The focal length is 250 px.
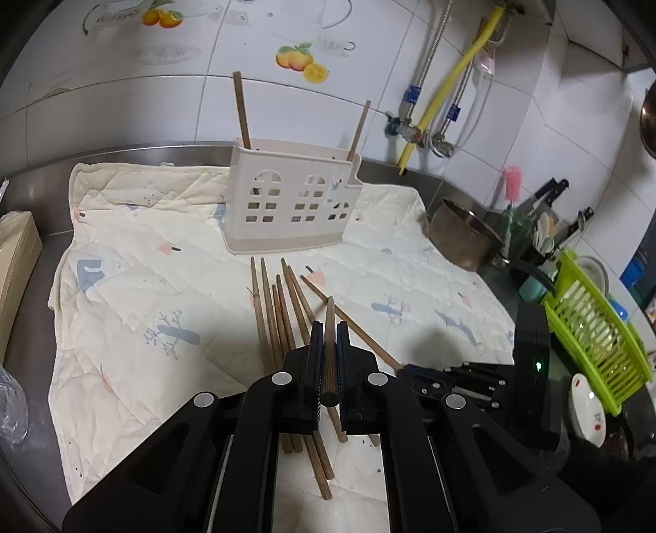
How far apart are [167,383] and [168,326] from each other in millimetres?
60

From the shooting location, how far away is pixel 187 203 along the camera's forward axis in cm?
32.9

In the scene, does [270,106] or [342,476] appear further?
[270,106]

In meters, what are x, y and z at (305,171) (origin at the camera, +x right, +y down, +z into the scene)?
(-0.030, -0.111, 0.285)

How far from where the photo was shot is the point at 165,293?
0.233 meters

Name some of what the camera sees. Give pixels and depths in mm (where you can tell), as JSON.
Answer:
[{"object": "round metal pot", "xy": [463, 238], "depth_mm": 456}, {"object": "holder", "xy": [287, 205], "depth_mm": 309}, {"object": "yellow hose", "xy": [447, 82], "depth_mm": 391}, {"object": "steel table", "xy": [49, 272]}, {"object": "lime-green slatted plastic rack", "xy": [595, 332]}]

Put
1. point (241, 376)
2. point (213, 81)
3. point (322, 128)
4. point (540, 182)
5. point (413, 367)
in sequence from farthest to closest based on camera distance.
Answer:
point (540, 182) > point (322, 128) > point (213, 81) > point (413, 367) > point (241, 376)

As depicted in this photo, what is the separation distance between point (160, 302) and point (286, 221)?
188mm

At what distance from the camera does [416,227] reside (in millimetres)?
578

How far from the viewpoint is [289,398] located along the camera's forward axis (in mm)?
75

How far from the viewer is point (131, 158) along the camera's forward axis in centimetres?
25.0

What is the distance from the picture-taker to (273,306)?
275 millimetres

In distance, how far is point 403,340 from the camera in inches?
11.49

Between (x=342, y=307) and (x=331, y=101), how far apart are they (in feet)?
1.150

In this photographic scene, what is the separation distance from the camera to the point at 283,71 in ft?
1.005

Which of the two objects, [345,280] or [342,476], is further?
[345,280]

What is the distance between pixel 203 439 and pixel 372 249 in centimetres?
40.8

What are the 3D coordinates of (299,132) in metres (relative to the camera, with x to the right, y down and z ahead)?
(-0.054, -0.233, 0.400)
